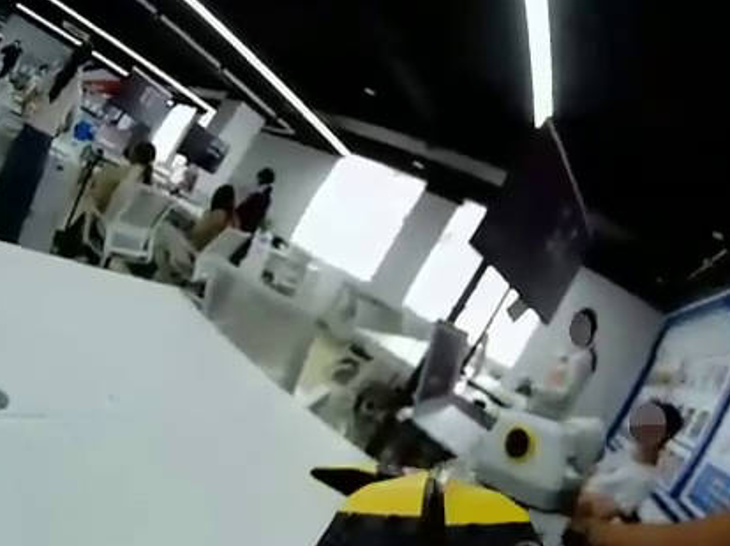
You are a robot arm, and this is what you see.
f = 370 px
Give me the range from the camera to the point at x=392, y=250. I'd estimate 5.270m.
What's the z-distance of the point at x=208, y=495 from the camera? Depth: 0.412m.
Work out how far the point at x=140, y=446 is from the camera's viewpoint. About 0.421m.
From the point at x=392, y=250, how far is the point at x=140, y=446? My estimate is 4.932m.
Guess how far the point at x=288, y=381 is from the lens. About 1.079m from the camera.
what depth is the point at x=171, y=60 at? Around 5.059m.
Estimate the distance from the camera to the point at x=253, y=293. Maybe 1.126m.
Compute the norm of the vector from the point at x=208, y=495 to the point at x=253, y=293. That's roughly 0.761m.
